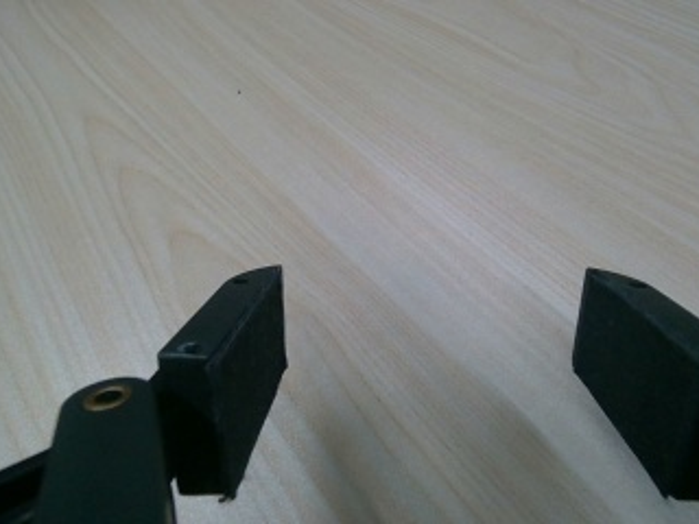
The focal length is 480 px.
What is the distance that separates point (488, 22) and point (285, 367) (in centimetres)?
19.0

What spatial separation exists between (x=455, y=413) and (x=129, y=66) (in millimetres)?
209

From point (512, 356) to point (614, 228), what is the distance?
0.06 meters

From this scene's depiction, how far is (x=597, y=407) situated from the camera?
113 millimetres

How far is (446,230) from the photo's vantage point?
0.15 meters

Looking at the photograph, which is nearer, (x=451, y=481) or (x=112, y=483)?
(x=112, y=483)

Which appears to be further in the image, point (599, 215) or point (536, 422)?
point (599, 215)

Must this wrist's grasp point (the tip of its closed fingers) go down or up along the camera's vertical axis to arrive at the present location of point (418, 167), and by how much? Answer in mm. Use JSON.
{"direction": "up", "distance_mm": 40}

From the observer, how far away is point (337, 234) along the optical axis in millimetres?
153

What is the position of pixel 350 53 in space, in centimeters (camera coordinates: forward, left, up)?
(21.5, -0.1, 9.4)

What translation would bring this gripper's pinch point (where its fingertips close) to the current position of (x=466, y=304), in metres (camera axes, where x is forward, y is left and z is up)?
(0.022, -0.016, -0.006)

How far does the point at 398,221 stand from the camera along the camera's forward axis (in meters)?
0.15

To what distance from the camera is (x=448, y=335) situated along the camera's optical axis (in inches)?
5.05

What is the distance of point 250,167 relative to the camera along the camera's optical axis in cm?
17.6

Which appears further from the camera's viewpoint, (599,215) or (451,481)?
(599,215)

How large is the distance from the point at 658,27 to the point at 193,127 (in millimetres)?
211

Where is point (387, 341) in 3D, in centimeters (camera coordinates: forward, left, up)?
(12.9, -1.1, -2.2)

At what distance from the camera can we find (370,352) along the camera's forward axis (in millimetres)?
128

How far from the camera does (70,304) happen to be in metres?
0.15

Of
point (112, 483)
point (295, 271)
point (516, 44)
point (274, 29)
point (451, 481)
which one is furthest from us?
point (274, 29)

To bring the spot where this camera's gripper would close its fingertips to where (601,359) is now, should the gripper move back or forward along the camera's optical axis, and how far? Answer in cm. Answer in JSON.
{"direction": "back", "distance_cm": 2.6}

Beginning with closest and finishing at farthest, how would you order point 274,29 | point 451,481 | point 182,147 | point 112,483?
point 112,483 < point 451,481 < point 182,147 < point 274,29

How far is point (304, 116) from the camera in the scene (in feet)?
0.62

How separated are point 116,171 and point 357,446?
135mm

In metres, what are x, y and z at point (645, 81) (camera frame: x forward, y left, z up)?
(0.184, -0.121, 0.074)

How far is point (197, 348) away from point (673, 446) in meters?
0.07

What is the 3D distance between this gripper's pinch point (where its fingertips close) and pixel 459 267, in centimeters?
3.4
